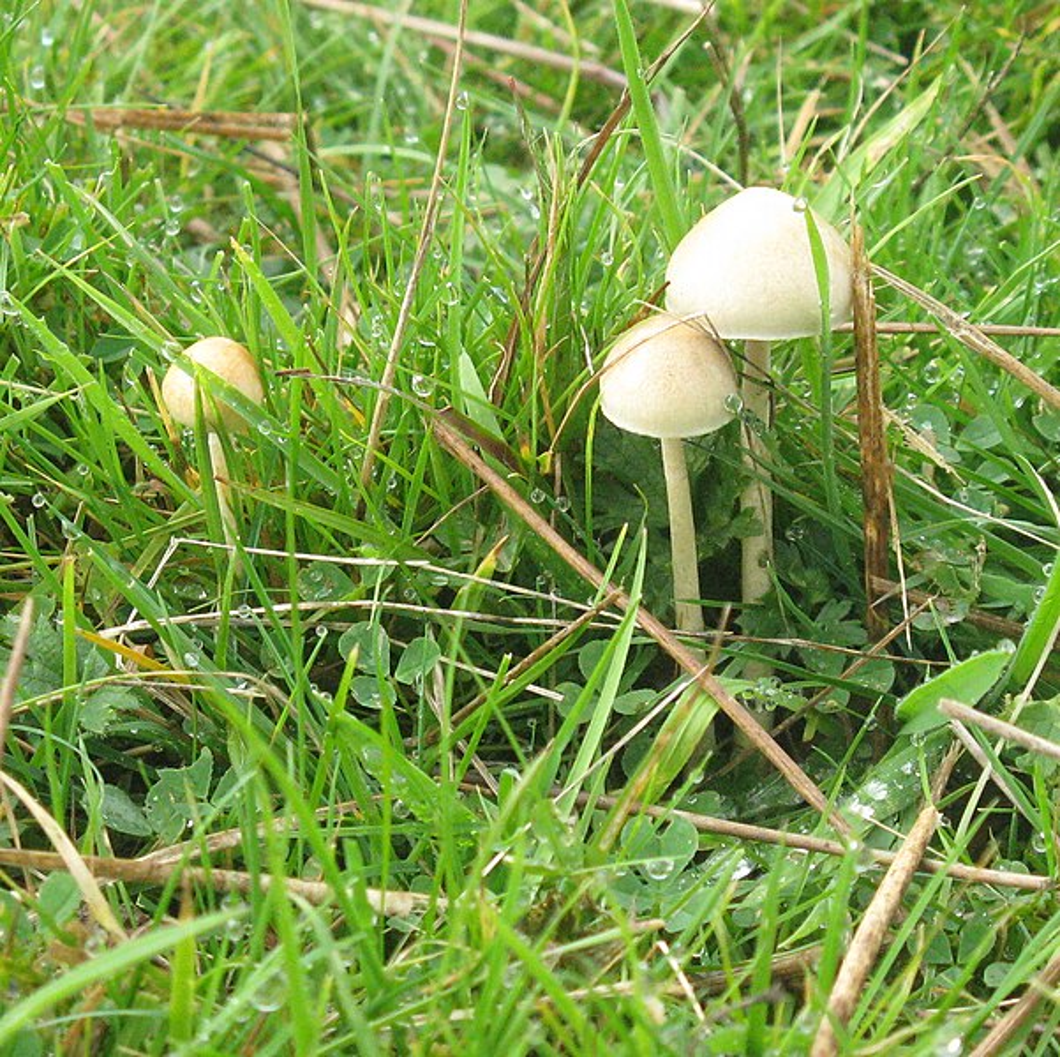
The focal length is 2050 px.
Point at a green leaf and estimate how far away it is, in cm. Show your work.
Location: (873, 152)
Edge pixels: (817, 210), (940, 82)
Apparent size = sqrt((940 - 817)^2 + (210 - 82)^2) = 178 px
Real size: about 3.3 cm
Depth = focal length * real size / apparent size = 2050 * 3.3 / 178 = 38.0 cm
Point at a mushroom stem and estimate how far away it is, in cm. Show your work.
Location: (759, 479)
Edge pixels: (755, 341), (759, 676)
Apparent size = sqrt((759 - 755)^2 + (676 - 341)^2) = 335 px
Real size: about 5.0 cm
Depth = focal length * real size / apparent size = 2050 * 5.0 / 335 = 30.6 cm
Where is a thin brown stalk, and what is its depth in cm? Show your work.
Location: (826, 846)
Edge pixels: (554, 793), (1052, 888)
Apparent size = sqrt((1052 - 554)^2 + (888 - 793)^2) = 507 px
Real size: about 6.7 cm
Depth = focal length * real size / apparent size = 2050 * 6.7 / 507 = 27.1 cm
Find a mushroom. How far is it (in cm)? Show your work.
Location: (759, 311)
Edge pixels: (755, 600), (759, 187)
Apparent size = sqrt((759 - 755)^2 + (600 - 187)^2) = 413 px
Real size: about 5.5 cm
Depth = focal length * real size / apparent size = 2050 * 5.5 / 413 = 27.3 cm
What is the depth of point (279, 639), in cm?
29.7
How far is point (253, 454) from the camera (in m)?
0.314
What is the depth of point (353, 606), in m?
0.300
